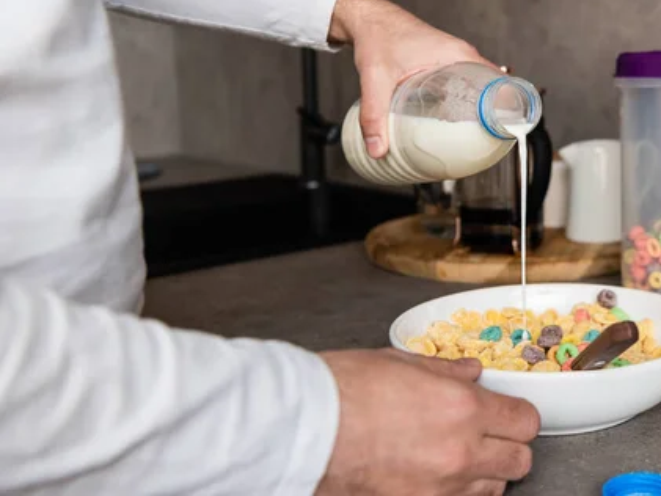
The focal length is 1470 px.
Is the glass milk bottle's width bigger than 3.5 centimeters? Write 1 for yes and 0 for no.
1

The shirt sleeve cuff at (322, 8) is how far from the camera, in centimetres?
113.2 centimeters

Determine whether the white pitcher or the glass milk bottle is closer to the camera.
the glass milk bottle

How long is the white pitcher in reality, in centimetres?
9.9 centimeters

What distance is the white ceramic bowl from the camera at, in centimetres?
95.6 centimeters

